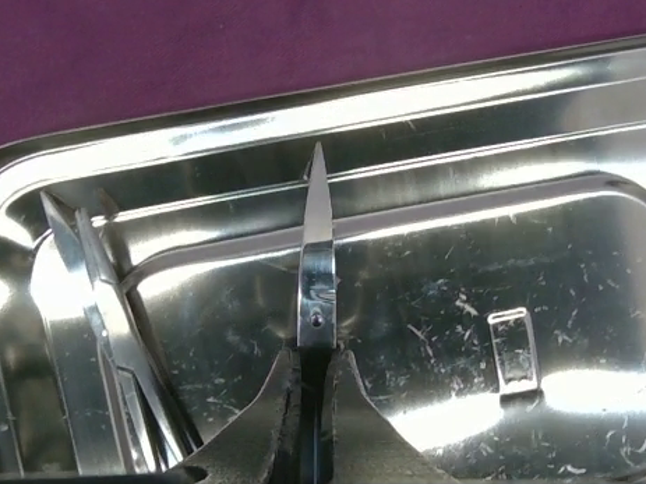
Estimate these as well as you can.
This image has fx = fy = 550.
**Question:** how far away is the surface at (x=92, y=76) from the camera in this shot
A rough figure will do. Tell me briefly.
**Answer:** I'd estimate 15 centimetres.

**Question:** Range to the surface at (x=175, y=109)? A rough figure will do. Tell me briefly.
**Answer:** It's 15 centimetres away.

**Question:** distance from camera to the surface at (x=113, y=64)? A rough figure will do. Tell me briefly.
**Answer:** Roughly 15 centimetres.

**Question:** What distance is the surface at (x=406, y=244) from the camera at? A rough figure will do. Tell me briefly.
**Answer:** Estimated at 15 centimetres.

**Question:** Given 7 centimetres, is the surface at (x=69, y=465) nearer the camera than that?
**Answer:** No.

**Question:** Are the camera and the surface at (x=589, y=434) separated by more than 8 centimetres?
**Answer:** Yes.

**Question:** Estimate the camera's range to the surface at (x=235, y=325). A rough figure will do. Tell me briefly.
**Answer:** Around 15 centimetres.

